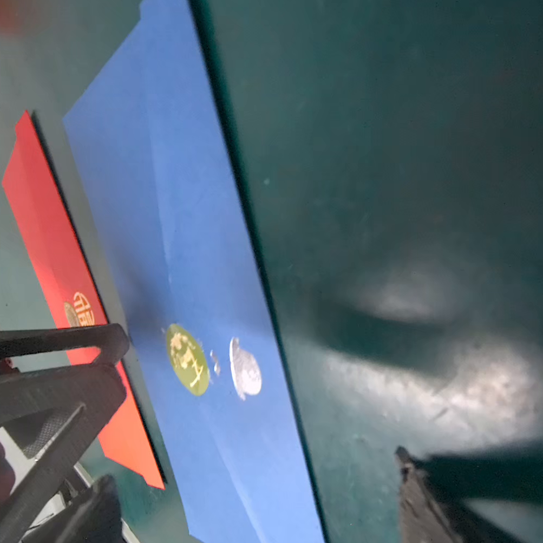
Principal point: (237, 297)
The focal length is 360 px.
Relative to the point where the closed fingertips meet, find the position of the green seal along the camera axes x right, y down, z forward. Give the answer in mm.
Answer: (-28, -23, 63)
